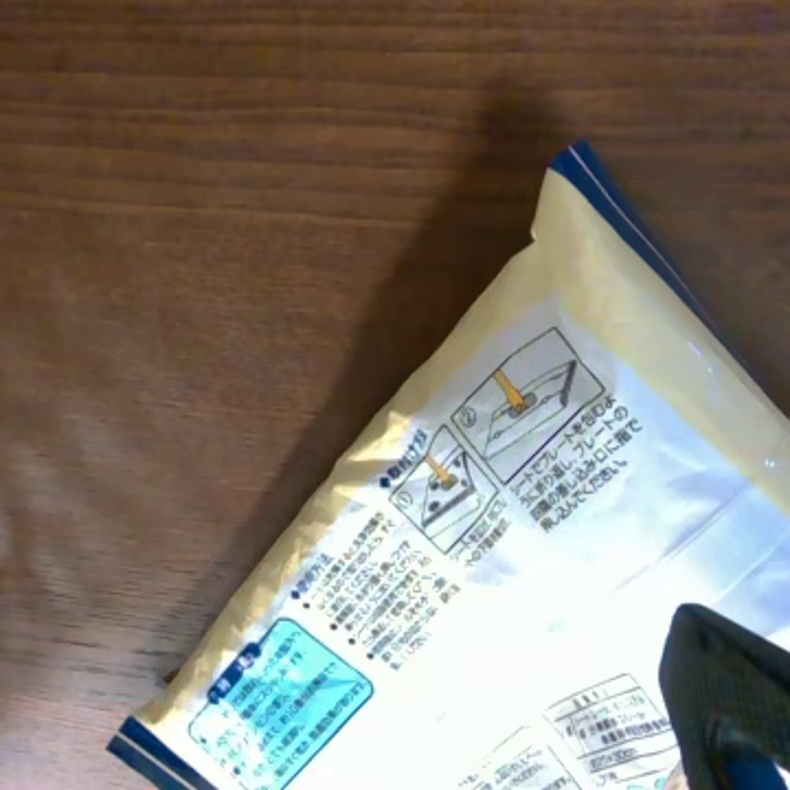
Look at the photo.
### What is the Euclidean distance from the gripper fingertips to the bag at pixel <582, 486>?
6.9 cm.

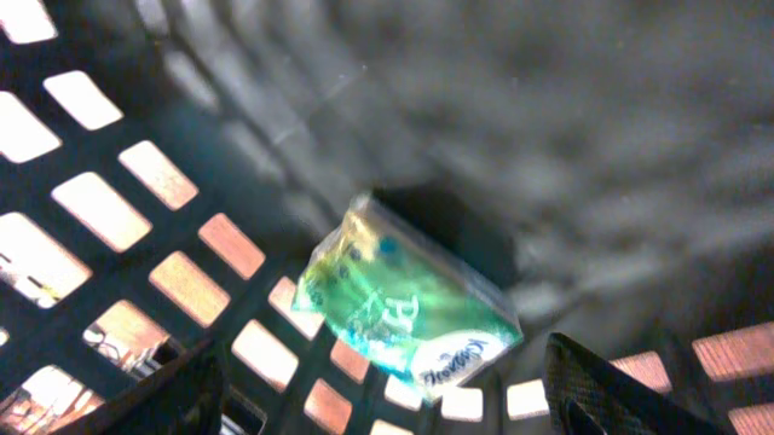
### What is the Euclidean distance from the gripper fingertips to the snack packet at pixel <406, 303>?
3.7 cm.

